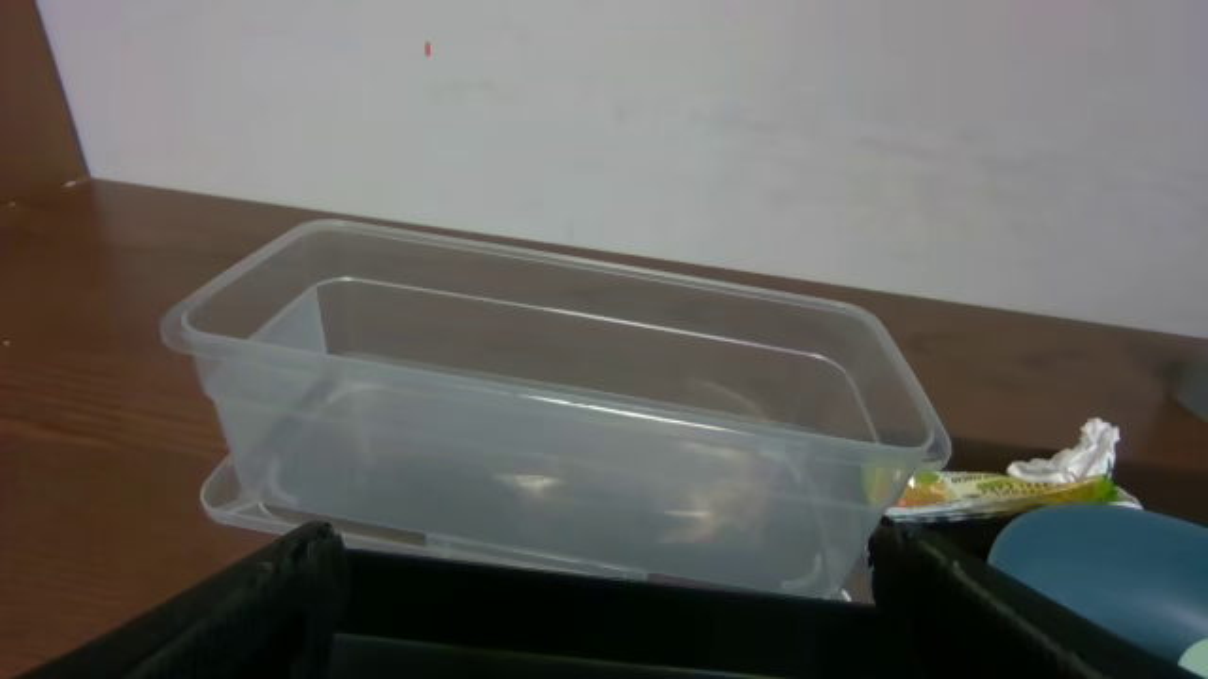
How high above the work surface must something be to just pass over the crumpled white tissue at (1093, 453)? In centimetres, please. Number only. 5.5
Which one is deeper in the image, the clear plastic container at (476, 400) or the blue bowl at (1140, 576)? blue bowl
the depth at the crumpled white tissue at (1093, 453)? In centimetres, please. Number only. 34.6
